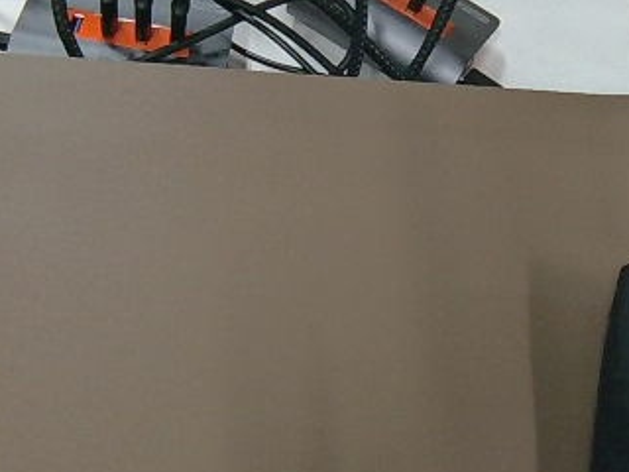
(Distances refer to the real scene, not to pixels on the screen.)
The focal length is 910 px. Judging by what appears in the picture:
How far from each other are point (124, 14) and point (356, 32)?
0.342 feet

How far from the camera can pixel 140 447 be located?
0.916ft

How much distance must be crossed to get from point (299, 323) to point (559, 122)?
0.135m

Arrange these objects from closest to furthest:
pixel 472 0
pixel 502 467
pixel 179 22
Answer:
pixel 502 467 < pixel 179 22 < pixel 472 0

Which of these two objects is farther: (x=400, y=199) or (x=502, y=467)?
(x=400, y=199)

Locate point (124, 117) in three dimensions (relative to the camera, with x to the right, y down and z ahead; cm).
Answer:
(-6.8, -4.3, 32.9)

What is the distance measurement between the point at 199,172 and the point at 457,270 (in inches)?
3.83

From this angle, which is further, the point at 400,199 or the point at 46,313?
the point at 400,199

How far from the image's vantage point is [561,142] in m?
0.352

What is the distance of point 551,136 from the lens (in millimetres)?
352

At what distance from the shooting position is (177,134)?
0.329 m

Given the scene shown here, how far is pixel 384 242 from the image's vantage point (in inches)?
12.69

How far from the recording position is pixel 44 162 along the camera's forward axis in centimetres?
31.7

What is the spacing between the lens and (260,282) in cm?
30.9

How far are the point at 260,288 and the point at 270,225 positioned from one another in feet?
0.079

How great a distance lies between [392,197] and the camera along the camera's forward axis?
13.01 inches

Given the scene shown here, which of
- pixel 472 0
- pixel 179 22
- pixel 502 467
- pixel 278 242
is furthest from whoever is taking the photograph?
pixel 472 0

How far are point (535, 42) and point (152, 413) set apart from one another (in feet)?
0.934

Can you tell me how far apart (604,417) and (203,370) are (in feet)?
0.431

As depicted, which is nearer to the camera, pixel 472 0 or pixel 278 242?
pixel 278 242

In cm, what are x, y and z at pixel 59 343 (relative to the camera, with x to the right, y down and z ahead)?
(-7.9, 3.3, 29.0)

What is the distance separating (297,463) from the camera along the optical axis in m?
0.283

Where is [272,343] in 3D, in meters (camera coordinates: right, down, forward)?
(-0.014, 0.035, 0.300)
